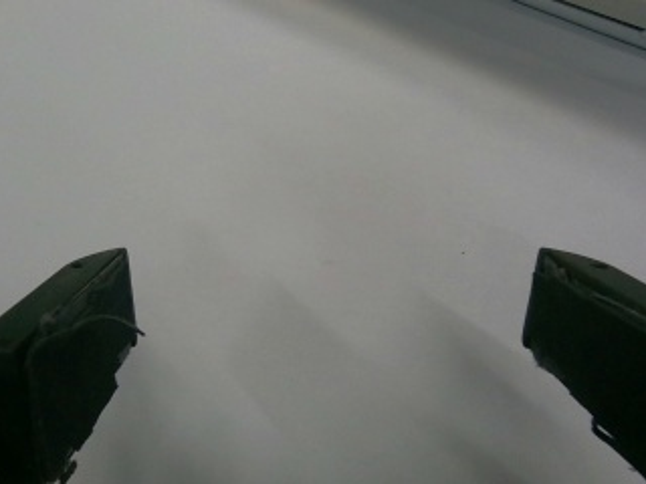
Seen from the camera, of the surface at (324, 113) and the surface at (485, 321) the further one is the surface at (324, 113).
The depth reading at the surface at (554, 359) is 3.4in.
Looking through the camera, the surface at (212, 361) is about 4.8in away.
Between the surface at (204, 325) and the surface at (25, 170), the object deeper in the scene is the surface at (25, 170).
